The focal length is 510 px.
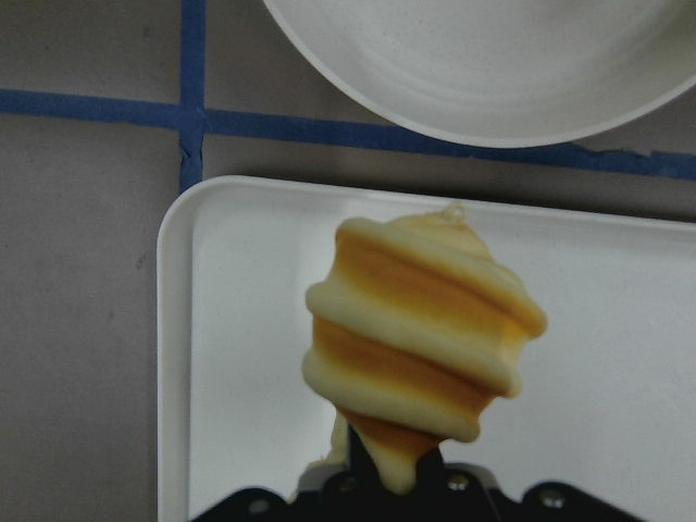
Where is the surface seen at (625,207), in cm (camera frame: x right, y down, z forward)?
(11.4, -2.2, 20.9)

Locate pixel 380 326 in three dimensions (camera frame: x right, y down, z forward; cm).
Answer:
(0.7, 1.5, 11.8)

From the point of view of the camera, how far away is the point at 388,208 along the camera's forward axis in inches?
8.33

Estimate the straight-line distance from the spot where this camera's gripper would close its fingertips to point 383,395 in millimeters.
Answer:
50

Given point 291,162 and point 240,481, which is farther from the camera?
point 240,481

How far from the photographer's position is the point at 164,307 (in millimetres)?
220

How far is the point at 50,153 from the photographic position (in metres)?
0.22

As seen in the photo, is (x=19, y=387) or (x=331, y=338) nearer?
(x=331, y=338)

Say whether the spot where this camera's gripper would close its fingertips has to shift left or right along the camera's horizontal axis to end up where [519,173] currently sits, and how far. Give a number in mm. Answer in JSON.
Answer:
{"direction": "right", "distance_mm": 58}

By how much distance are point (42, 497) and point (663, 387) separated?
1.030 ft

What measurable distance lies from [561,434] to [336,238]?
17.0 cm

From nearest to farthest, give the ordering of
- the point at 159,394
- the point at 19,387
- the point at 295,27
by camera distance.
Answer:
the point at 295,27
the point at 159,394
the point at 19,387

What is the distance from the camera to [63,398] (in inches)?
9.83

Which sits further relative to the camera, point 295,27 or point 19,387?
point 19,387

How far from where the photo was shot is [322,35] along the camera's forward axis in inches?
7.15

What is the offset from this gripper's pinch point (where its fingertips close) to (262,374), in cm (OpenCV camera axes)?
(-5.3, -0.4, 7.7)

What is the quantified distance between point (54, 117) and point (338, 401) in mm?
181

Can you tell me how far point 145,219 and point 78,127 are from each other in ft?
0.15

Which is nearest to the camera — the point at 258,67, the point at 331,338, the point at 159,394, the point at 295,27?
the point at 331,338

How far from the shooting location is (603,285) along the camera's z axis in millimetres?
216

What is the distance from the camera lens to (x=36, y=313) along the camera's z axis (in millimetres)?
239

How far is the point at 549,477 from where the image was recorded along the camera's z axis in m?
0.24

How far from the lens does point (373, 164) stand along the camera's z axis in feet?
0.69

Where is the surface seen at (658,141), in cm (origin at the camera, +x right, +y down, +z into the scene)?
(12.3, -4.8, 20.1)

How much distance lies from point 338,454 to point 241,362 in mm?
108

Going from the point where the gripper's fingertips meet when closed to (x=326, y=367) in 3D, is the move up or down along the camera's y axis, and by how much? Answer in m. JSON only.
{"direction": "up", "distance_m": 0.032}

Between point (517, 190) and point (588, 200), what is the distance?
0.03 metres
